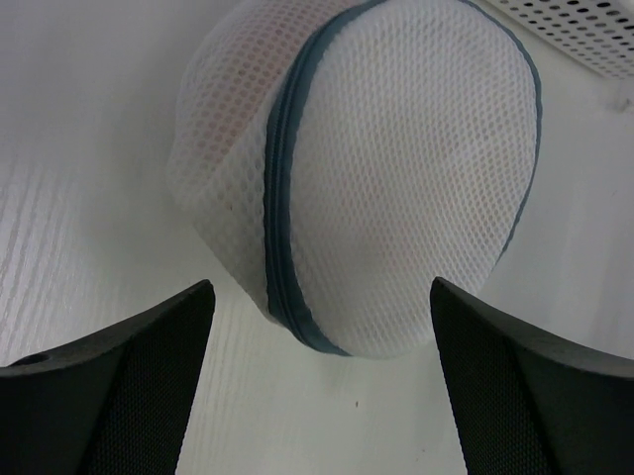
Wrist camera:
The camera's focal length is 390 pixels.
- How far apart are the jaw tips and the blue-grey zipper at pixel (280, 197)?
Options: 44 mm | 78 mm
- 44 mm
